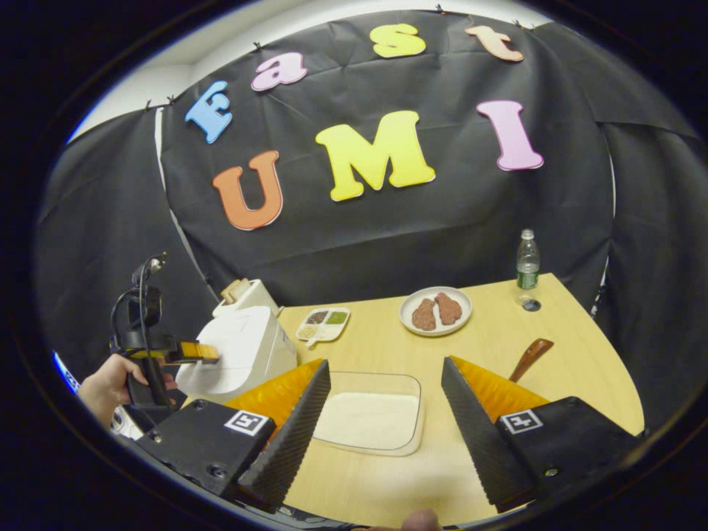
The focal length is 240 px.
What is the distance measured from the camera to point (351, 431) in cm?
32.5

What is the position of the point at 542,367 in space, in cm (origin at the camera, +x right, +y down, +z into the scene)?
(35.9, 22.8, 31.0)

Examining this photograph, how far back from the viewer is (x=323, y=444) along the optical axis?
30.3 cm

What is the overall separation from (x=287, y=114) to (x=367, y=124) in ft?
1.002

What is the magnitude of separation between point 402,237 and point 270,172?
54.2cm

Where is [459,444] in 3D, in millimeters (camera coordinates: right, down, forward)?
(156, 327, 245)

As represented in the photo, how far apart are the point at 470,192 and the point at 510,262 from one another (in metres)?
0.319

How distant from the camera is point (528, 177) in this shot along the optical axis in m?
0.581

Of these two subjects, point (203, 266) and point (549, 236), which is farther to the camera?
point (203, 266)

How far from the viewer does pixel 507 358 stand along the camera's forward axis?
1.240ft

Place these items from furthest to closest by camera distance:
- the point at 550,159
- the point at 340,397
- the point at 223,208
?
the point at 223,208, the point at 550,159, the point at 340,397

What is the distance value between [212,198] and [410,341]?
93.0 cm

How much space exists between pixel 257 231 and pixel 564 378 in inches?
40.97

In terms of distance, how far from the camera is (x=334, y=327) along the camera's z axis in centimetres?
66.3

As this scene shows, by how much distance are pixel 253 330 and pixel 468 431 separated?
1.625 feet

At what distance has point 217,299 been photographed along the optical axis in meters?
0.951

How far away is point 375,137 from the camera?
674mm

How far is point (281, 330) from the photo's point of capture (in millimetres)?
525

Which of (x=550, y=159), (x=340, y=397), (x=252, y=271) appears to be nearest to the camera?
(x=340, y=397)

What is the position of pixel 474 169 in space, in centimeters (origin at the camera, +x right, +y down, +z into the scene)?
(37.4, -35.6, 63.0)

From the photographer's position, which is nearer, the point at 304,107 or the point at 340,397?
the point at 340,397

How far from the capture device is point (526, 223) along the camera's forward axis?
0.641 metres

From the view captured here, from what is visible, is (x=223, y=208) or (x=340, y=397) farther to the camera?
(x=223, y=208)
